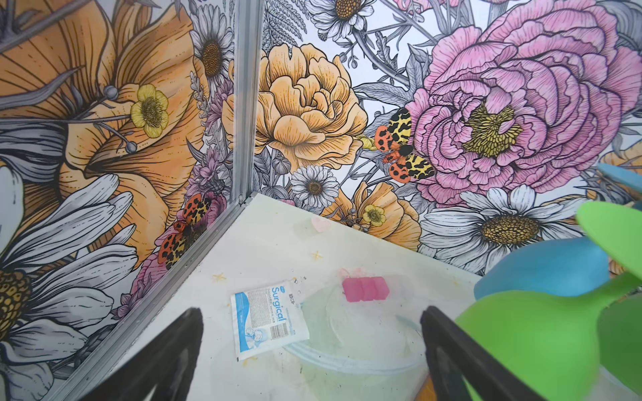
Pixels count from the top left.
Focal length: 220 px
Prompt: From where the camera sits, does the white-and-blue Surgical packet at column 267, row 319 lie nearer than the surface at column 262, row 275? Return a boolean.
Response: True

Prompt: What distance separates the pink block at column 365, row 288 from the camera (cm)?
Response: The depth is 43.8 cm.

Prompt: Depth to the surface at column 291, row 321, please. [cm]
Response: That's 37.5 cm.

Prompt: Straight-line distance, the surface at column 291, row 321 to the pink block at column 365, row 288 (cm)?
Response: Roughly 15.4 cm in a straight line.

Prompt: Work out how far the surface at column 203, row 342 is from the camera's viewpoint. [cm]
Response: Maybe 33.0 cm.

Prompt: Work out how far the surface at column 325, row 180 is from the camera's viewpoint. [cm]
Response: The surface at column 325, row 180 sits about 57.2 cm away.

